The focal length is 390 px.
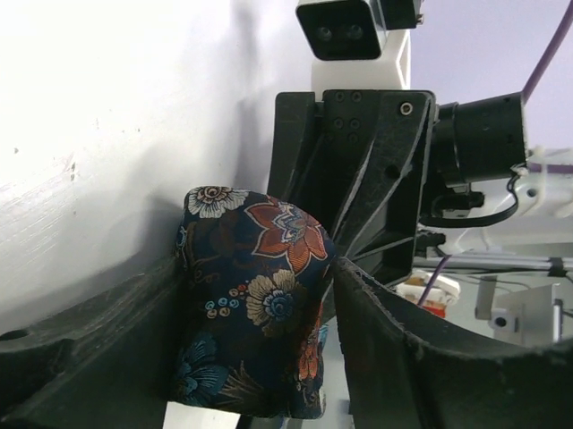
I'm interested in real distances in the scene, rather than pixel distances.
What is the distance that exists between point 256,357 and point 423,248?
39.2cm

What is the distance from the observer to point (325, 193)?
8.95 inches

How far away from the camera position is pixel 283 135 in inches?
8.83

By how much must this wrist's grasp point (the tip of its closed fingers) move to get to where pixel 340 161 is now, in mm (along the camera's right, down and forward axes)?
(41, -49, 74)

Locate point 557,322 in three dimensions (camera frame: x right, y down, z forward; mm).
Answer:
(512, 205, 747)

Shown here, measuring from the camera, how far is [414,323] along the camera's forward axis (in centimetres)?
8.3

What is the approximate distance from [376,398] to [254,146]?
207 millimetres

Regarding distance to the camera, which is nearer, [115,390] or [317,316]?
[115,390]

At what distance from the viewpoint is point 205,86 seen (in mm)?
196

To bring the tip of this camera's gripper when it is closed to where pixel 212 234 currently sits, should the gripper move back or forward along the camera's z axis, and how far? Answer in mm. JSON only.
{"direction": "back", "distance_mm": 22}

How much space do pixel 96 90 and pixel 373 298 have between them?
0.107m

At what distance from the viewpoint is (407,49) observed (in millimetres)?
221

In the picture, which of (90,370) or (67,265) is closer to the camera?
(90,370)

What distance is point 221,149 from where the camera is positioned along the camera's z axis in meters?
0.215

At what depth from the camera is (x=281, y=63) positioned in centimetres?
32.1

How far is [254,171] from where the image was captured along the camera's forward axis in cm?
26.7

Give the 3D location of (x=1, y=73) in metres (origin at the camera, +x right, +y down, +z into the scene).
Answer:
(-0.071, -0.035, 0.093)

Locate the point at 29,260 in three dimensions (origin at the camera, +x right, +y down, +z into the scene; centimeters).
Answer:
(-6.9, 1.2, 10.1)

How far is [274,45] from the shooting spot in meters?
0.303

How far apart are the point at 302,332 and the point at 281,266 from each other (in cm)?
2.3

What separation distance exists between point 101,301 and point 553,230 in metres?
0.440

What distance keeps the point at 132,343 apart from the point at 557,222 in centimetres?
42.8

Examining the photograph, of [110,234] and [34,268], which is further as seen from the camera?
[110,234]

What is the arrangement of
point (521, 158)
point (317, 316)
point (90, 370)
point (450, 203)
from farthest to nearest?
point (450, 203), point (521, 158), point (317, 316), point (90, 370)

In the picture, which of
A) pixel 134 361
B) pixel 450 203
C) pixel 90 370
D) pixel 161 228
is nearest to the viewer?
pixel 90 370

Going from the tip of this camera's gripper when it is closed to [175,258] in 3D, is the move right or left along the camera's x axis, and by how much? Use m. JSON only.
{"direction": "left", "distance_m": 0.028}

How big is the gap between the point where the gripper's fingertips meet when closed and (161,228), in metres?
0.045
